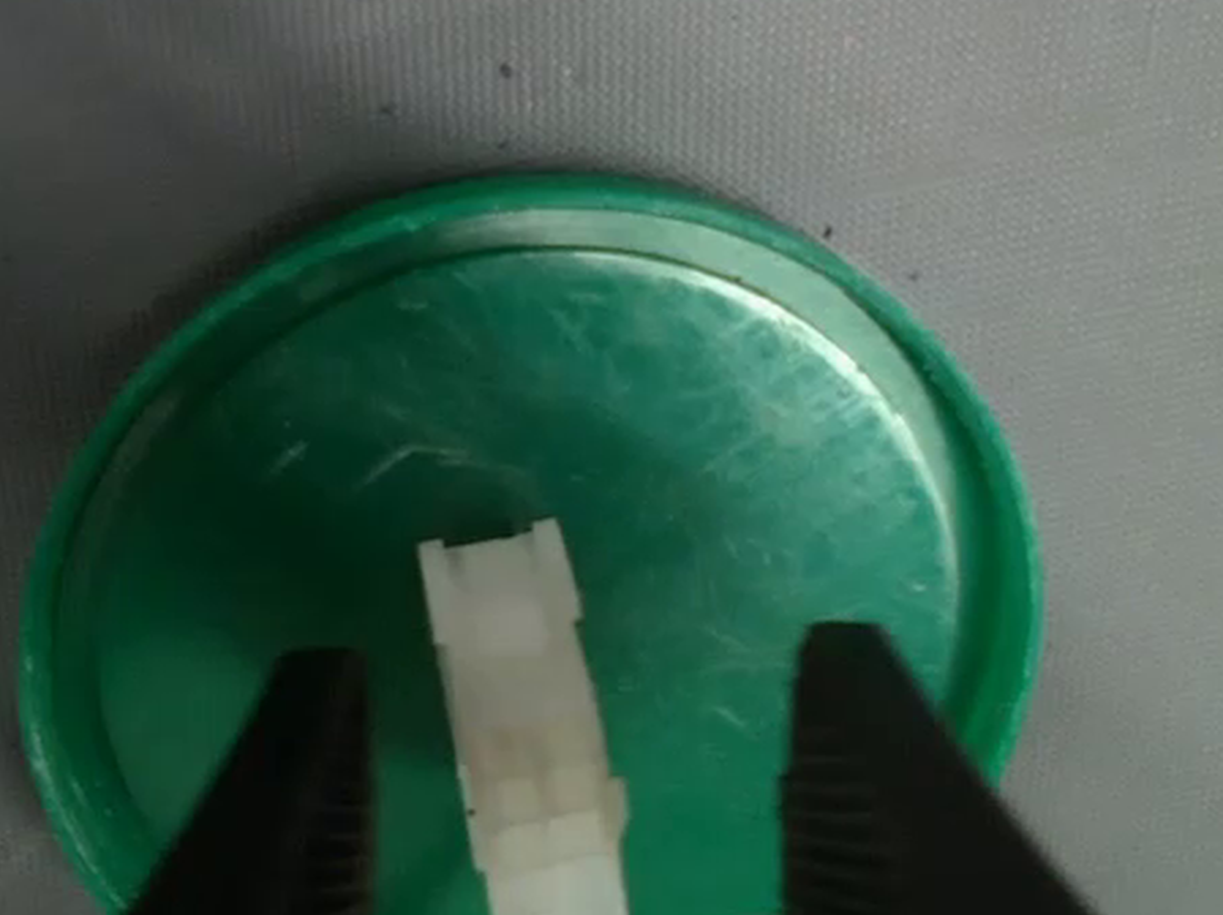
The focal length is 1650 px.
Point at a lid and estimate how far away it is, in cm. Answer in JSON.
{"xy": [774, 445], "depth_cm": 14.5}
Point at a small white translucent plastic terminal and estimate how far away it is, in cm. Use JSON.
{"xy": [521, 733], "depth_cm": 13.3}
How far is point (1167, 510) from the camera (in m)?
0.16
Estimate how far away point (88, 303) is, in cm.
13.9
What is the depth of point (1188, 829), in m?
0.17
